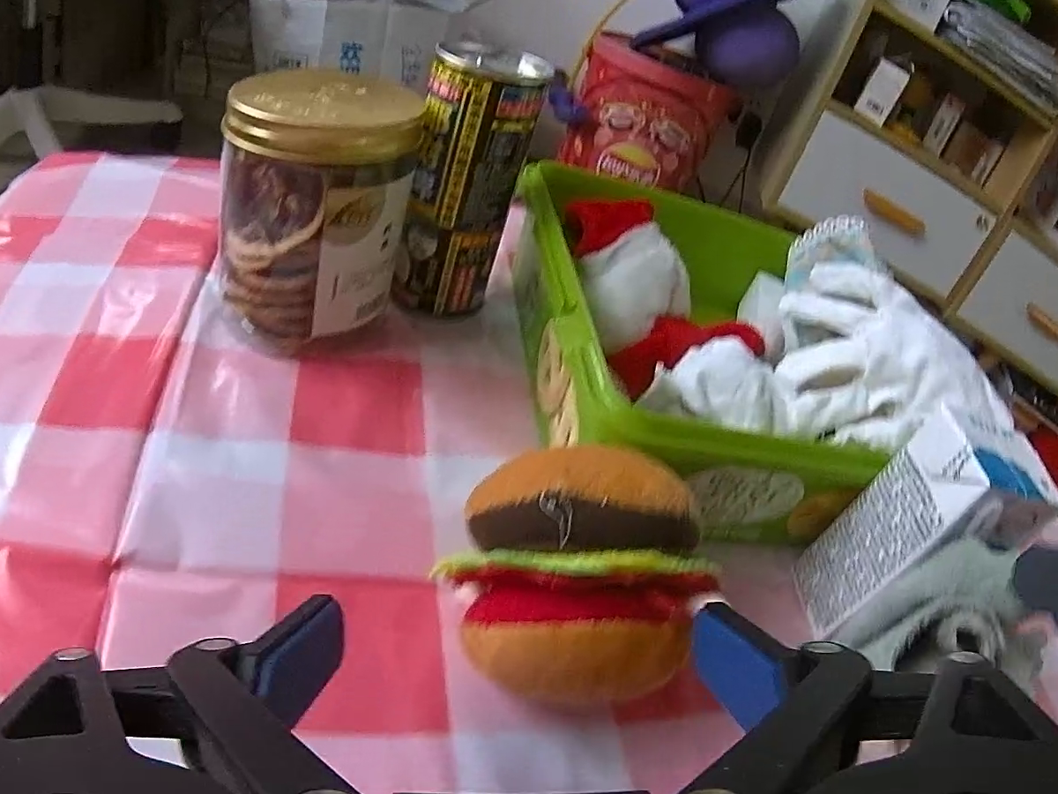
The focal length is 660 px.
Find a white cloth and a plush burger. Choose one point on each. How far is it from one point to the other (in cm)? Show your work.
White cloth: at (634, 280), depth: about 28.2 cm
Plush burger: at (584, 579), depth: about 16.2 cm
Difference across the image: about 11.4 cm
Depth difference = 28.2 - 16.2 = 12.0 cm
Straight-line distance = sqrt(difference across the image^2 + depth difference^2) = sqrt(11.4^2 + 12.0^2) = 16.6 cm
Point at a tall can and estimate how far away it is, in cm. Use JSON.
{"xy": [481, 93], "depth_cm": 24.1}
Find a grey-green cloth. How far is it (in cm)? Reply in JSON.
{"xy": [952, 602], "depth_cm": 17.5}
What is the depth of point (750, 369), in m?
0.26
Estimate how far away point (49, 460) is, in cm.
20.4
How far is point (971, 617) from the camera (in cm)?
16.8
